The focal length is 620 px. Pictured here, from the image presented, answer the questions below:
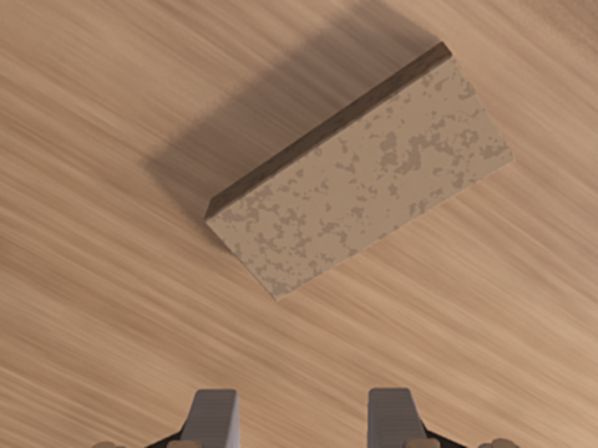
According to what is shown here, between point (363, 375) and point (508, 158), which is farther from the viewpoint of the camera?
point (363, 375)

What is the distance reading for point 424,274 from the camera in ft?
0.855

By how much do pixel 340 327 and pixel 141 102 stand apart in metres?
0.128

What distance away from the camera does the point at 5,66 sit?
0.224 metres

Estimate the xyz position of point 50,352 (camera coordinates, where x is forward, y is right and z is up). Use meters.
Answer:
(0.288, -0.116, -0.060)

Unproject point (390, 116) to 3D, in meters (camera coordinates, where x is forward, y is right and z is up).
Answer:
(0.207, 0.031, 0.036)

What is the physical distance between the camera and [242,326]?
0.277 metres

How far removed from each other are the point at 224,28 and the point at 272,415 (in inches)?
7.27

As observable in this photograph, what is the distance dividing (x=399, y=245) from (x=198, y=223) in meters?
0.083

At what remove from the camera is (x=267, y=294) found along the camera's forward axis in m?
0.268

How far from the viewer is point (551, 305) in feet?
0.873

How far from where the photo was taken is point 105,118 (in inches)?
9.15

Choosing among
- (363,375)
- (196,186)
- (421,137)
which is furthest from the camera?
(363,375)

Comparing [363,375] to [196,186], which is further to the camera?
[363,375]

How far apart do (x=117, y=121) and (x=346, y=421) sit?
17.8cm

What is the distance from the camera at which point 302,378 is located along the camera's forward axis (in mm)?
291

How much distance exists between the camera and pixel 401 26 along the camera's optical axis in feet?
0.697
